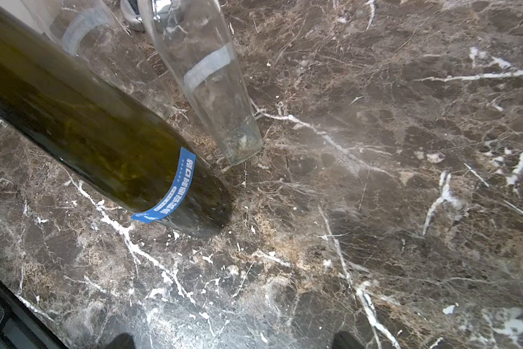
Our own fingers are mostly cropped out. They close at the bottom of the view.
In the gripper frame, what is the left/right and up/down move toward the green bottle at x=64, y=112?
left 3.7 inches, up 2.8 inches

